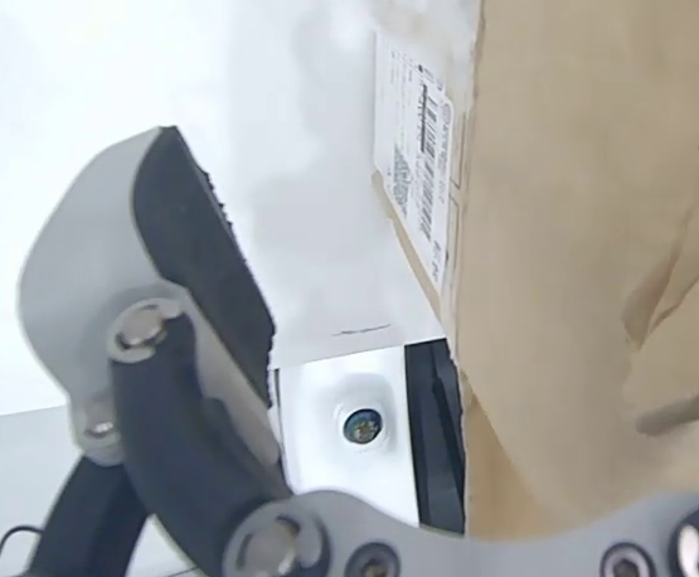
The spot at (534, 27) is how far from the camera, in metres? 0.116 m
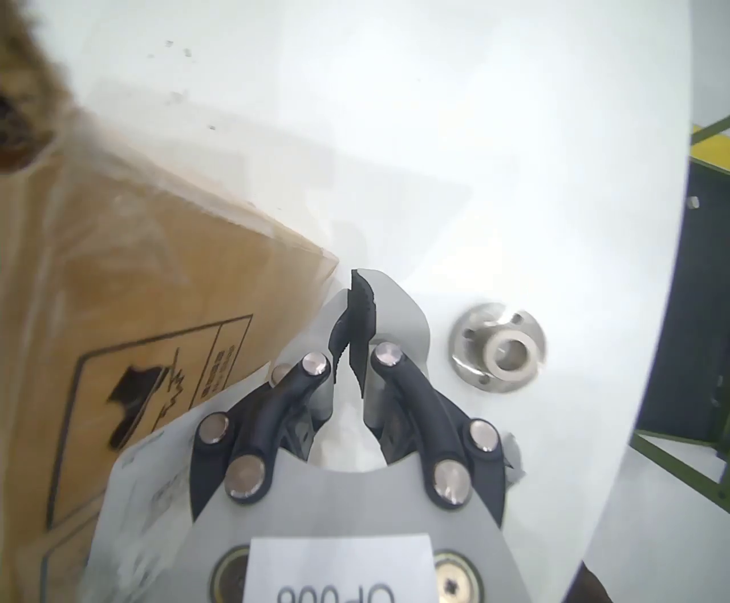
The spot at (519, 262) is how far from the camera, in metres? 0.169 m
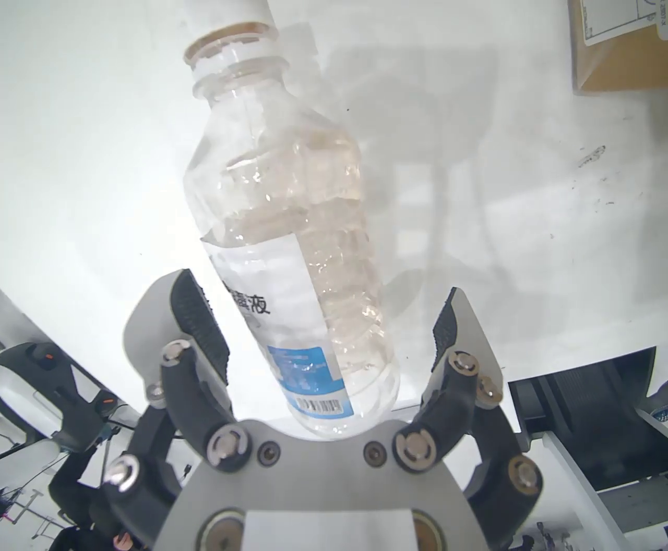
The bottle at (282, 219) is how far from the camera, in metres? 0.074 m
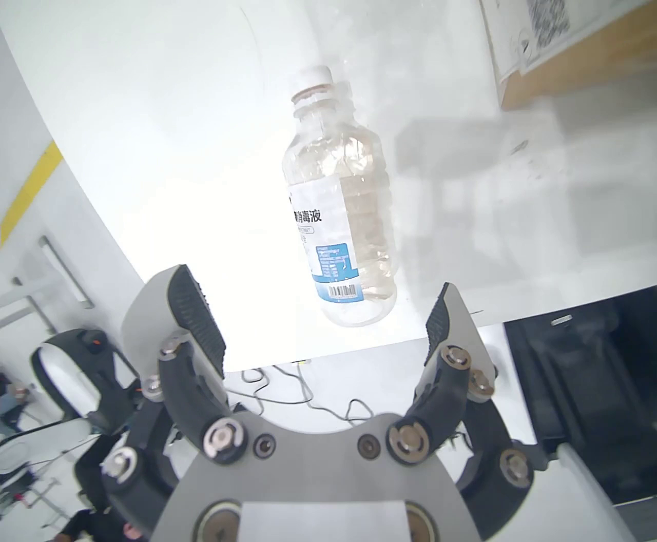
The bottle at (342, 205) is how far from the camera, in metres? 0.156 m
